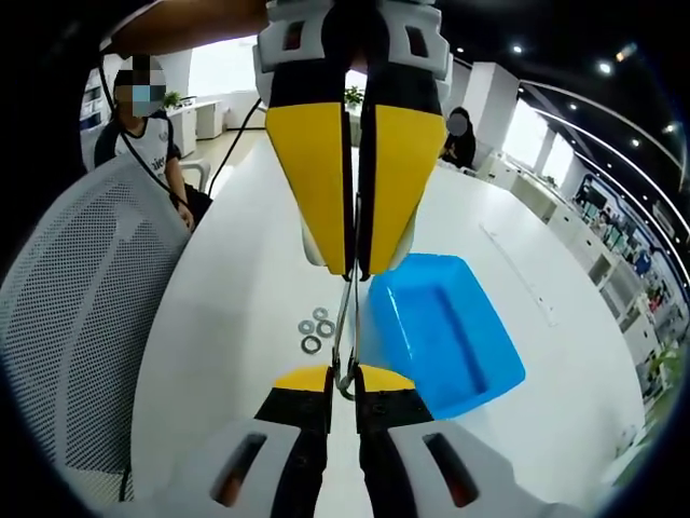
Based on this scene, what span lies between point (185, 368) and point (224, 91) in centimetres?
479.7

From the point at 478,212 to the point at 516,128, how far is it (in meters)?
4.701

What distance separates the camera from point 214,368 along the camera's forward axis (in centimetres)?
15.8

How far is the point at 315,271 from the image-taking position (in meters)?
0.269

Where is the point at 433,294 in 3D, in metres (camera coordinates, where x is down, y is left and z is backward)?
(0.039, -0.110, -0.274)

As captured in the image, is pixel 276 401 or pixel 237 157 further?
pixel 237 157

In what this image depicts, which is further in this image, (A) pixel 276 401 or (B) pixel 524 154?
(B) pixel 524 154

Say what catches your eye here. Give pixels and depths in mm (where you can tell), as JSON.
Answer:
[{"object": "counter", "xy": [216, 325], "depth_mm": 189}, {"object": "blue container", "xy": [442, 335], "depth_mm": 230}, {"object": "tweezers", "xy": [345, 325]}]

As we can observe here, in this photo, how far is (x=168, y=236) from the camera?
0.775 feet

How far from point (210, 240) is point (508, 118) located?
5.012m

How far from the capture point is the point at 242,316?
0.669 ft

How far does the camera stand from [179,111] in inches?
76.23

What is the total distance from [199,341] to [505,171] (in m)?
3.618

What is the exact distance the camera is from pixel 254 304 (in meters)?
0.218

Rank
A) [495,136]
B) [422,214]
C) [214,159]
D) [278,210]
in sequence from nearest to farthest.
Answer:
[278,210], [422,214], [214,159], [495,136]

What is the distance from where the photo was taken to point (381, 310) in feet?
0.709

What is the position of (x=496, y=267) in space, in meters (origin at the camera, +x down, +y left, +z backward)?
(0.007, -0.278, -0.361)

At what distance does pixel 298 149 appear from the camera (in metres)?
0.051
